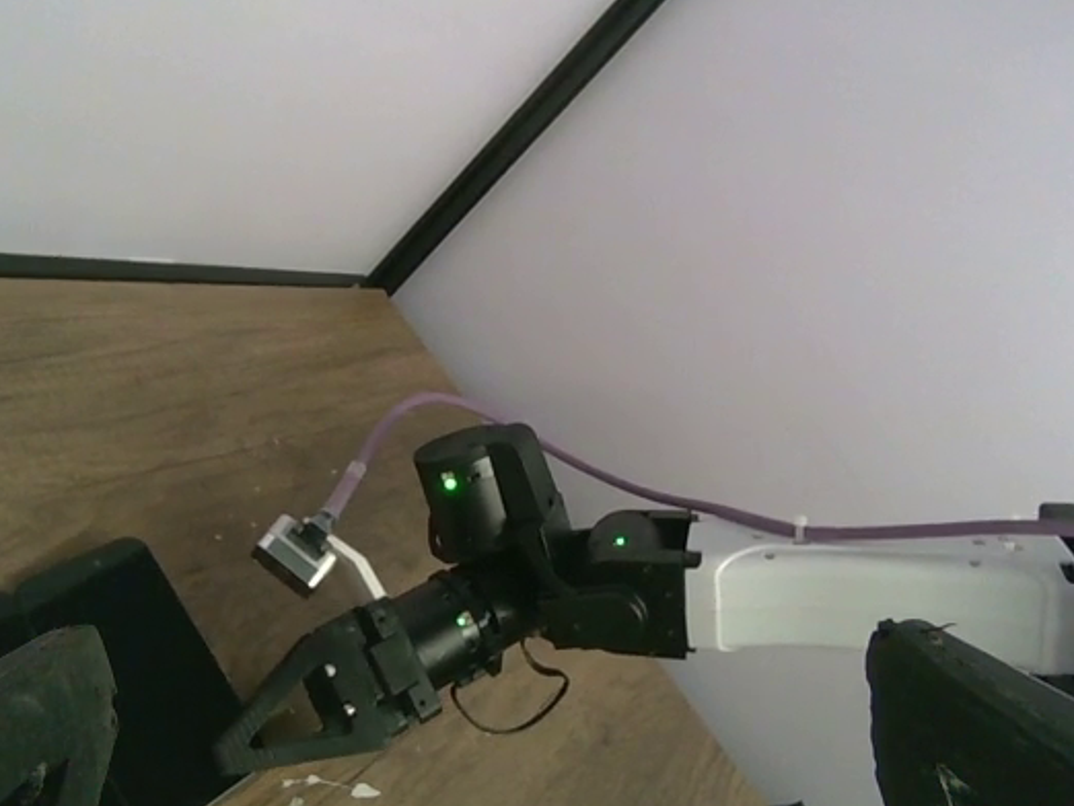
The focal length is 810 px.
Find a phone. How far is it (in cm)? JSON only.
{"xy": [177, 702], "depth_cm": 42.6}
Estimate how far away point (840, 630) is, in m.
0.391
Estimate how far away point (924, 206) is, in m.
0.726
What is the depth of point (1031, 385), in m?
0.697
